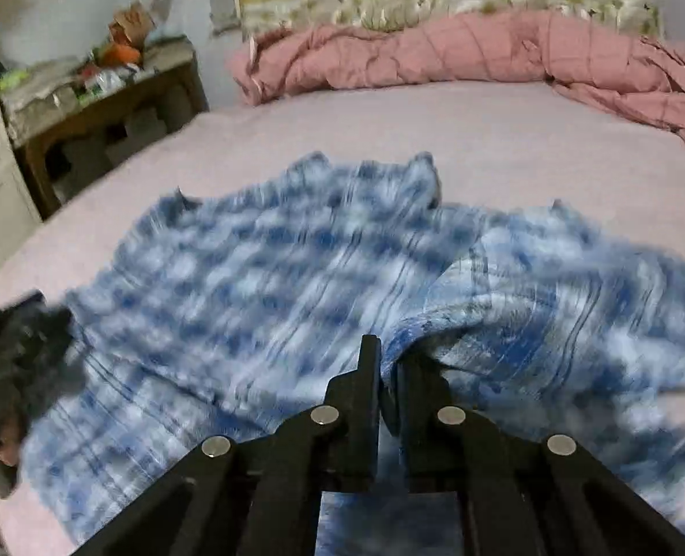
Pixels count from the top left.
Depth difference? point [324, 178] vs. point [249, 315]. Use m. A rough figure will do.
Around 0.16 m, I think.

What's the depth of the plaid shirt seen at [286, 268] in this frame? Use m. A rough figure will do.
0.28 m from the camera.

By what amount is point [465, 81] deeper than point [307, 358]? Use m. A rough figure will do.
Estimated 0.52 m.

